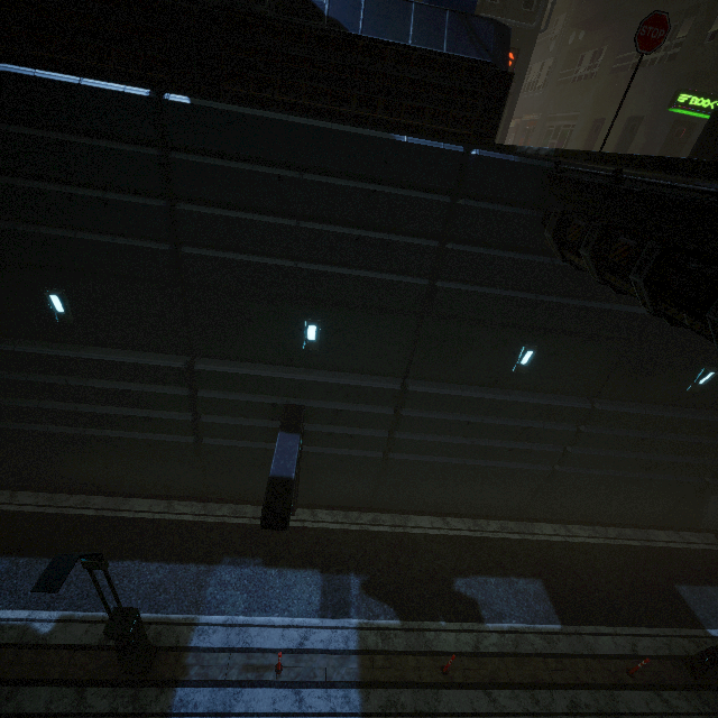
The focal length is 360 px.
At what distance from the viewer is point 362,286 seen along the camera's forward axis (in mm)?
8664

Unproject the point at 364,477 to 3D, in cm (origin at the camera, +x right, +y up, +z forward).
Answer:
(18, -417, 1264)

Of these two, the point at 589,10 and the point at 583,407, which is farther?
the point at 589,10

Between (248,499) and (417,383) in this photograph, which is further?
(248,499)

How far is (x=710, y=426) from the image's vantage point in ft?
38.2

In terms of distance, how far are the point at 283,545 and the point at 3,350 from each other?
9.60m

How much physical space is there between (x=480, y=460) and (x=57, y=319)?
511 inches

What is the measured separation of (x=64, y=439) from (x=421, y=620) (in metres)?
12.0

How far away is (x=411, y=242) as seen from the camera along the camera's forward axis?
26.7 ft

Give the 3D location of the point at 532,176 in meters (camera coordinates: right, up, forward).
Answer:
(3.63, 3.81, 7.51)

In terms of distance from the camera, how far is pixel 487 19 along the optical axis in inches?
274

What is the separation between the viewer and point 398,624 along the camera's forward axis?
1049 centimetres

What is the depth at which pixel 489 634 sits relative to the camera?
10625 millimetres

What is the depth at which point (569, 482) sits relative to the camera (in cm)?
1288

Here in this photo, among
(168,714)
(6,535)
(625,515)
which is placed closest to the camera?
(168,714)

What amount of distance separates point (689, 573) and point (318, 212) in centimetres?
1809

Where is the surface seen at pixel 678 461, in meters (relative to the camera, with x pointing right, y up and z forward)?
(11.09, -3.57, 12.48)

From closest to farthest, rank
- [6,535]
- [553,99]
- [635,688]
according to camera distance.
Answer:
[635,688]
[6,535]
[553,99]

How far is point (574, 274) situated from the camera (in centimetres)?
869

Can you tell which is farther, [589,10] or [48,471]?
[589,10]

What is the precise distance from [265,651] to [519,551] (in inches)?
358

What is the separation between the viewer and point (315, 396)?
10.4m

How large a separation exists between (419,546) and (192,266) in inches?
450
